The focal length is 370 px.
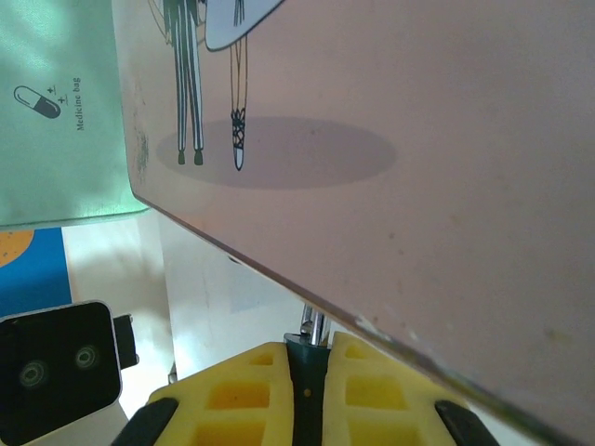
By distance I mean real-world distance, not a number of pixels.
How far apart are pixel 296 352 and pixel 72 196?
40.2cm

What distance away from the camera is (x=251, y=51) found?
0.252ft

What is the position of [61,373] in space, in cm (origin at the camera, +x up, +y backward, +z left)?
(-5.3, -12.9, 8.3)

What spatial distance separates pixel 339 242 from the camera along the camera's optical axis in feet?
0.203

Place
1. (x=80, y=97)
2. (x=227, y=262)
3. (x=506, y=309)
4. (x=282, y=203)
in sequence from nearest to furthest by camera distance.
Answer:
(x=506, y=309)
(x=282, y=203)
(x=227, y=262)
(x=80, y=97)

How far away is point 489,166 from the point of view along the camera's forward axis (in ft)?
0.142

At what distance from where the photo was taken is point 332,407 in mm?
62

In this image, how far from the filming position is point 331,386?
0.224 feet

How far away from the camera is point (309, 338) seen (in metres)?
0.085

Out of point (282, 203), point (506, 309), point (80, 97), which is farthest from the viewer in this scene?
point (80, 97)

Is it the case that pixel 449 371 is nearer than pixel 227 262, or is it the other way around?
pixel 449 371

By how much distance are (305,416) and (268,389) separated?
0.011 m

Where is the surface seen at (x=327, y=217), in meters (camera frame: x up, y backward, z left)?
(0.001, -0.064, -0.006)

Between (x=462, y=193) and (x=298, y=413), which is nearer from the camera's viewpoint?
(x=462, y=193)

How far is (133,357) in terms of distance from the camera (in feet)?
0.531

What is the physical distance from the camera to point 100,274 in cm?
56.3

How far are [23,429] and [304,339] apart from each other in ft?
0.339

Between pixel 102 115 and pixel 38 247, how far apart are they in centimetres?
25.2

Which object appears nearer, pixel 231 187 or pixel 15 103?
pixel 231 187

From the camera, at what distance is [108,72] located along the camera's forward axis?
387 mm

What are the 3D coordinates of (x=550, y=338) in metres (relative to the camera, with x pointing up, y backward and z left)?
(-0.013, -0.040, -0.028)
